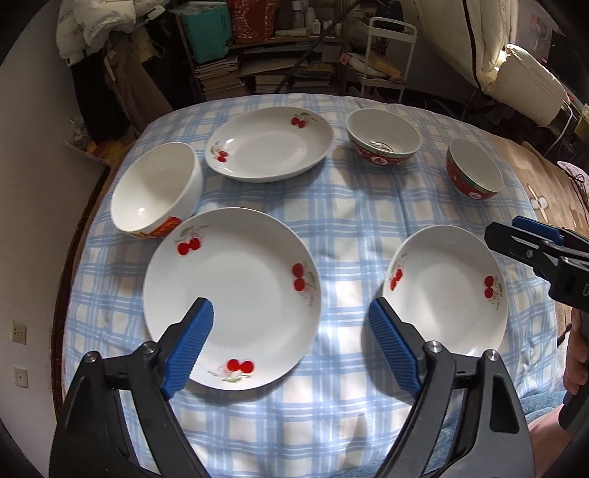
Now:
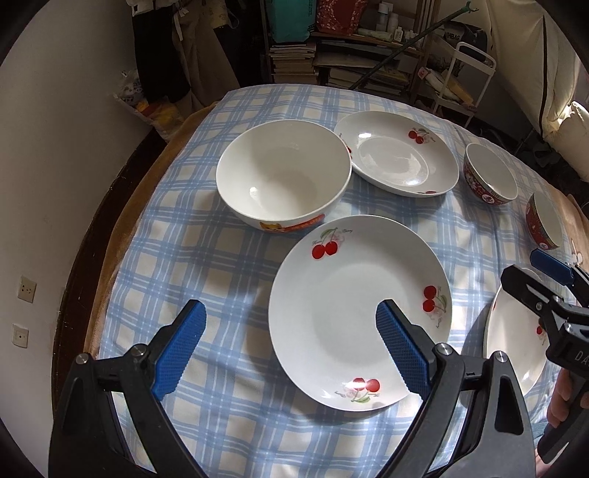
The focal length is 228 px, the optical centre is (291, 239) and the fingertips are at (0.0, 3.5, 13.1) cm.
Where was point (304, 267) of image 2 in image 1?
[174, 264]
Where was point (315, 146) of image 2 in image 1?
[182, 162]
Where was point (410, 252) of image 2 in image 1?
[268, 234]
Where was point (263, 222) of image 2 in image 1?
[133, 233]
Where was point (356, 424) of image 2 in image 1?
[241, 407]
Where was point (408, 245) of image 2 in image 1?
[266, 228]
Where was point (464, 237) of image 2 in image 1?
[346, 207]
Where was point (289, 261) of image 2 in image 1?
[156, 262]
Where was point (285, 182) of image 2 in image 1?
[169, 198]
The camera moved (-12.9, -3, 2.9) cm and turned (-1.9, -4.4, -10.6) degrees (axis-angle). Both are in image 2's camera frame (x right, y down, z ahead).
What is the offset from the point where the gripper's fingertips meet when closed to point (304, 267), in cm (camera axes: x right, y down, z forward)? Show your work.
Match in image 1: (174, 264)
Lens distortion: too large to triangulate
Depth by eye ≈ 21.2 cm
Right of the camera = (x - centre x) · depth / focal length = (304 - 291) · 21.2 / 228 = 1.2 cm
Down from the camera = (y - centre y) · depth / focal length = (267 - 239) · 21.2 / 228 = 2.6 cm
Offset = (right, down, depth) - fingertips = (1.2, 2.6, 21.2) - (0.0, 3.5, 13.1) = (1.2, -0.9, 8.1) cm
Between the fingers? no
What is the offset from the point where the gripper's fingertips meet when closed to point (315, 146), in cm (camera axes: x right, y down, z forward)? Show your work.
Match in image 1: (182, 162)
Lens distortion: too large to triangulate
Depth by eye ≈ 24.3 cm
Right of the camera ≈ 2.8 cm
Down from the camera ≈ -10.6 cm
Offset = (right, down, depth) - fingertips = (2.8, -10.6, 24.3) - (0.0, 3.5, 13.1) = (2.8, -14.1, 11.2) cm
Between the fingers? no
